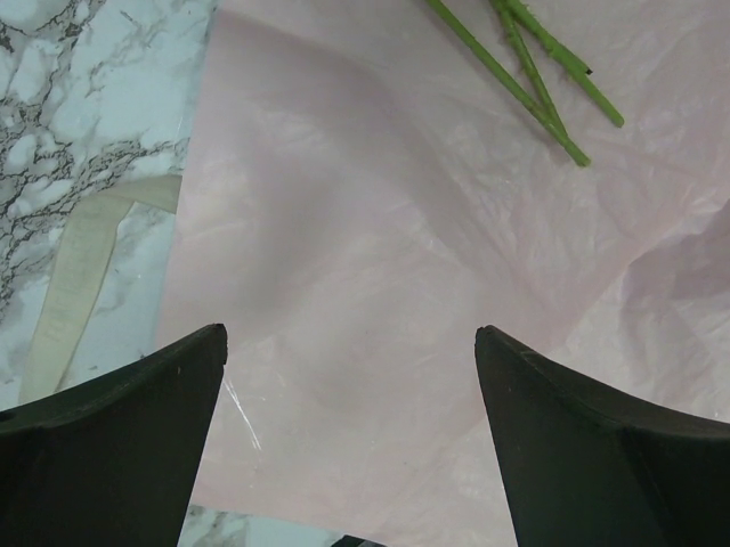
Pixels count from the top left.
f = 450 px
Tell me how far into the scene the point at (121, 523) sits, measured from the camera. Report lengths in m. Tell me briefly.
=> The point at (121, 523) sits about 0.088 meters away.
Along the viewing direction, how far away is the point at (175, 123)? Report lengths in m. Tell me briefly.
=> Close to 0.232 meters.
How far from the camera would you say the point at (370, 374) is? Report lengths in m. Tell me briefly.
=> It's roughly 0.307 meters from the lens.
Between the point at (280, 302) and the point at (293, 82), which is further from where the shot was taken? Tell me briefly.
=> The point at (280, 302), by depth.
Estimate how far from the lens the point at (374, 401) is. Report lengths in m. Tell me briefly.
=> 0.317 meters.
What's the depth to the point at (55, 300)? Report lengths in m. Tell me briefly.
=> It's roughly 0.264 meters from the lens.
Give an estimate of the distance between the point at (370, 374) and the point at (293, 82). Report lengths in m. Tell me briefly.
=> It's about 0.188 meters.
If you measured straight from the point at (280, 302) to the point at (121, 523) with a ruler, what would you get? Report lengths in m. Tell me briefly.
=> Roughly 0.194 meters.
